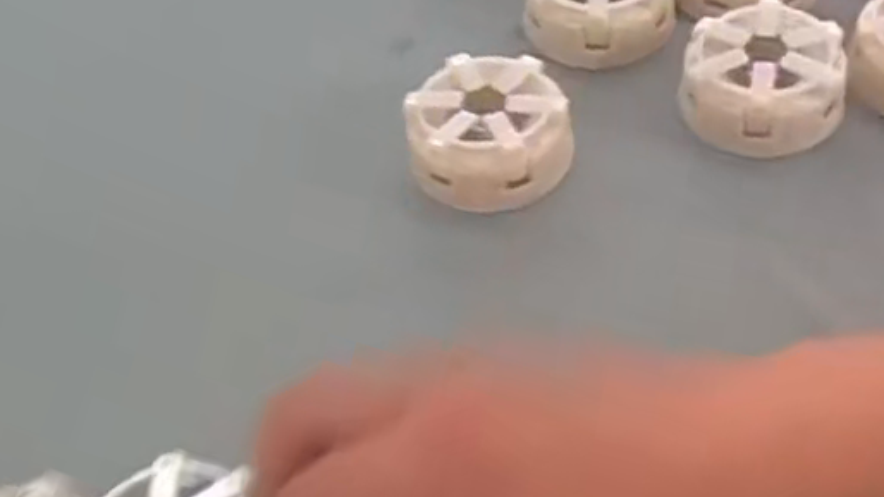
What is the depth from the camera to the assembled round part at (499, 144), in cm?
41.7
